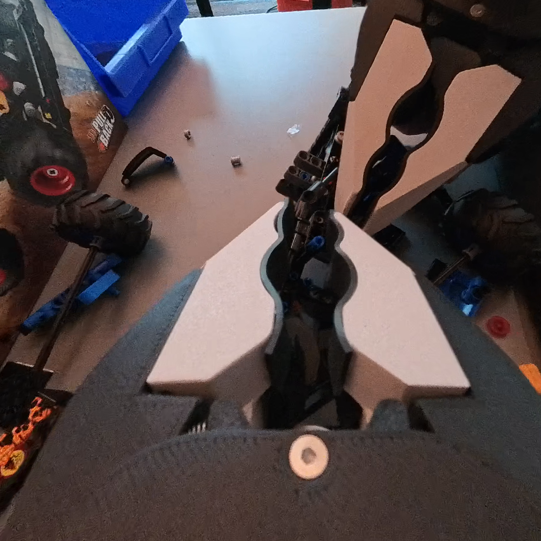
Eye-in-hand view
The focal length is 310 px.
Point (19, 477) is less than 10 in from camera, true?

yes

If I'm looking through this camera, how far away is point (164, 49)? In inches, please. Tell me briefly.

14.9 in.

Which is farther out, point (353, 226) or point (414, 139)? Tell me briefly.

Point (414, 139), it's more distant.

